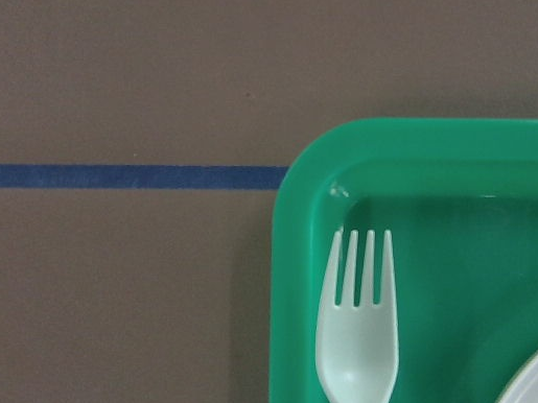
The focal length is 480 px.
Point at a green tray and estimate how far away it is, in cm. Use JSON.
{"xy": [295, 286], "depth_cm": 16.6}
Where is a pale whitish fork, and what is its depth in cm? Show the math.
Position in the image: (356, 328)
Edge pixels: (316, 350), (398, 350)
Apparent span = 398 - 316 = 82 px
Physical span ≈ 2.6 cm
Depth = focal length × physical span / apparent span = 480 × 2.6 / 82 = 15.2 cm
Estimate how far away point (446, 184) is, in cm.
18.5
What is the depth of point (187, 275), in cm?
20.0
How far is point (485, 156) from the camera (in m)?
0.159
